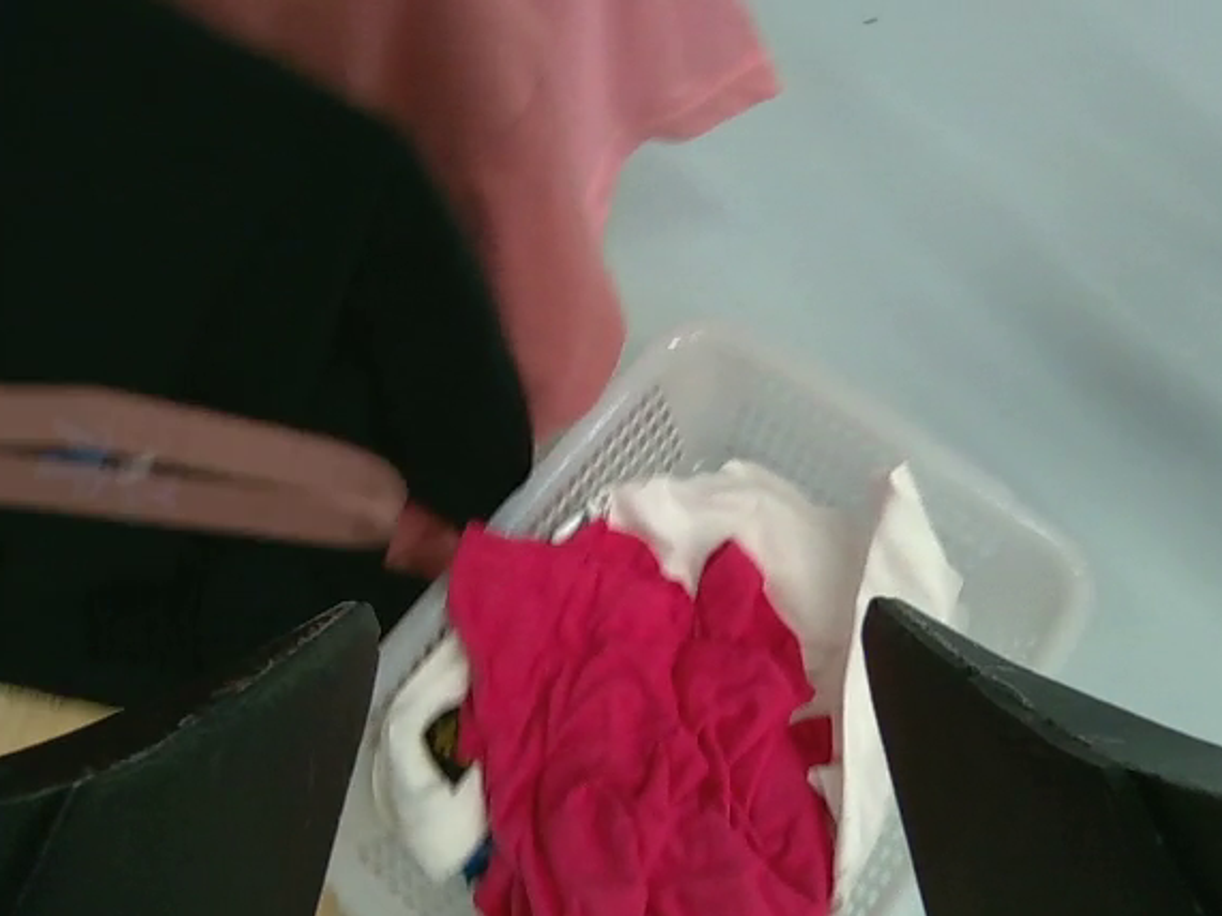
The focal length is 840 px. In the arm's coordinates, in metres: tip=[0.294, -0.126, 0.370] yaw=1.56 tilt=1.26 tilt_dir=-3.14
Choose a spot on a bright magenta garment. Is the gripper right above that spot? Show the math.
Bright magenta garment: at (655, 814)
Going straight down, the gripper lands at: (662, 769)
Error right in the picture ≈ -0.003 m
Error up in the picture ≈ -0.022 m
Picture right, in the arm's axes = (cos(yaw), sin(yaw)) = (cos(1.56), sin(1.56)) = (0.011, 1.000)
Picture up, in the arm's axes = (-sin(yaw), cos(yaw)) = (-1.000, 0.011)
Move = error right · picture right + error up · picture up = -0.003 · (0.011, 1.000) + (-0.022) · (-1.000, 0.011) = (0.022, -0.003) m
Goal = tip + move = (0.294, -0.126) + (0.022, -0.003) = (0.316, -0.129) m
Length of the move = √(0.022² + (-0.003)²) = 0.022 m
Lined up (within 0.02 m)? 0.022 ≥ 0.02, so no
